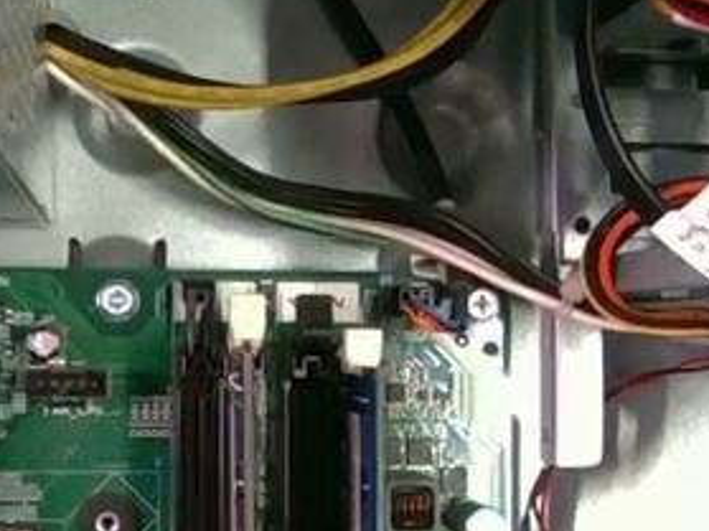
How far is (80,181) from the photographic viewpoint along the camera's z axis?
0.665ft

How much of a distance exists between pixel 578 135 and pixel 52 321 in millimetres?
116

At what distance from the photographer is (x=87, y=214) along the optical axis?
0.202 m

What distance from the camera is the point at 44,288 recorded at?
0.190 m

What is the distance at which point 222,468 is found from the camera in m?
0.191

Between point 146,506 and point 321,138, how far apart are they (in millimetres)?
84

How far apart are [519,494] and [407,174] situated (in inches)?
2.79

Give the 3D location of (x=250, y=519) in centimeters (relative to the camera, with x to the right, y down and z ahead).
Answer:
(-2.0, 4.9, 19.0)

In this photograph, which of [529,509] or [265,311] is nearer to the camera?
[265,311]

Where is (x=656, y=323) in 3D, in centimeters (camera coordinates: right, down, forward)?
(5.4, 1.1, 19.4)

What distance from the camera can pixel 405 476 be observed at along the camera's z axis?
0.198 metres

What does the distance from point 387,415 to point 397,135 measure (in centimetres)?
5.9

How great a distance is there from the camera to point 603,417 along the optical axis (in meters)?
0.230

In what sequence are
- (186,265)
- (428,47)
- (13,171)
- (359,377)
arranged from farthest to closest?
(186,265), (359,377), (428,47), (13,171)

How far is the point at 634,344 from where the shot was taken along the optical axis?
23.0 cm

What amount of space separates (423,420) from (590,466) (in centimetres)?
4.6

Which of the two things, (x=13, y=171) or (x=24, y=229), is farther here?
(x=24, y=229)

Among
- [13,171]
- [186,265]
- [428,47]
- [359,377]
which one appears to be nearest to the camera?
[13,171]

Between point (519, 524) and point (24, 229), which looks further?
point (519, 524)

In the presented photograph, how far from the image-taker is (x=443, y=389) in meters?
0.206

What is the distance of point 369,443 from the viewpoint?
18.3cm

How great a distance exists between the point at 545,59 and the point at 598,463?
0.289ft

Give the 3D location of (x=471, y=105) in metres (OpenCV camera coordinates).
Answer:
(0.024, -0.034, 0.222)
